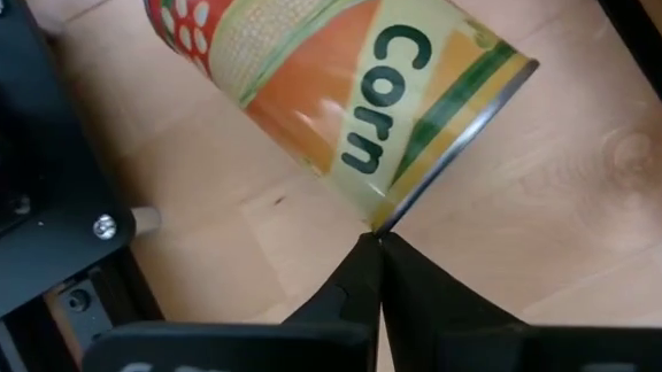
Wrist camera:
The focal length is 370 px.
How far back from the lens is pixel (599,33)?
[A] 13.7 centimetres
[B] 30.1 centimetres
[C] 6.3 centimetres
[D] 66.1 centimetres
[A]
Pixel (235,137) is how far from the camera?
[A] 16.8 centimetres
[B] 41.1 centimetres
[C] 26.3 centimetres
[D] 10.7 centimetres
[A]
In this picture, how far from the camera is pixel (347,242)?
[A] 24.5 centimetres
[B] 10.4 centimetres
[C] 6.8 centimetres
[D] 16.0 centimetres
[D]
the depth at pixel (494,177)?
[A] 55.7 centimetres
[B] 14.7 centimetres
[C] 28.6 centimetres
[B]
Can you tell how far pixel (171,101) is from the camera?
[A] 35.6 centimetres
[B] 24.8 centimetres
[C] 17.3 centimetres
[C]
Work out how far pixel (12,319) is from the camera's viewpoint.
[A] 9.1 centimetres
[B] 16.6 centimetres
[B]
